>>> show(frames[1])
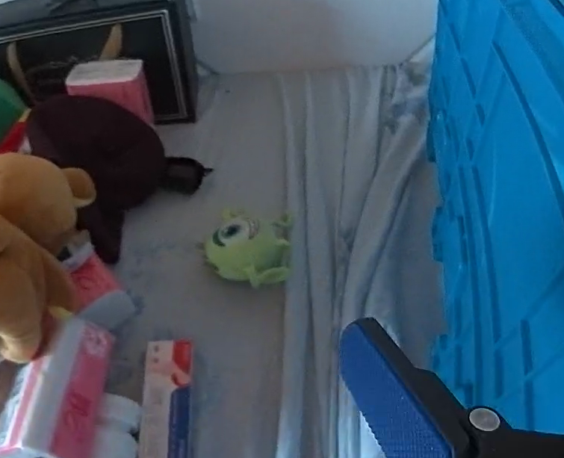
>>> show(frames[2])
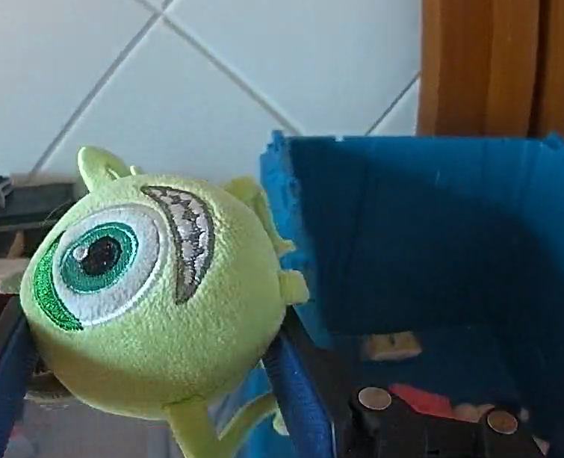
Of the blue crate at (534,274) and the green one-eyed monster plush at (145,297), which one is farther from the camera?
The blue crate.
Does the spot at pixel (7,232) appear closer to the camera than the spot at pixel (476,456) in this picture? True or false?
False.
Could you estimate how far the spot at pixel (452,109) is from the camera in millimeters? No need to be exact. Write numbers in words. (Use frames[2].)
Seven hundred forty millimetres.
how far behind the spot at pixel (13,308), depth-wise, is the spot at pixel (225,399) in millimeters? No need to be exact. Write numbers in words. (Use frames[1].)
One hundred fourteen millimetres.
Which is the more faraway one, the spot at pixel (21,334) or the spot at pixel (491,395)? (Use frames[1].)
The spot at pixel (21,334).
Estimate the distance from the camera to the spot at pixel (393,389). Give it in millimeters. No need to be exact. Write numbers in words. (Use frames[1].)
Ninety-four millimetres.
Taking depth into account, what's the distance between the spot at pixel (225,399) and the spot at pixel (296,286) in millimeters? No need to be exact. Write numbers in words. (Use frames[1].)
One hundred twenty-four millimetres.
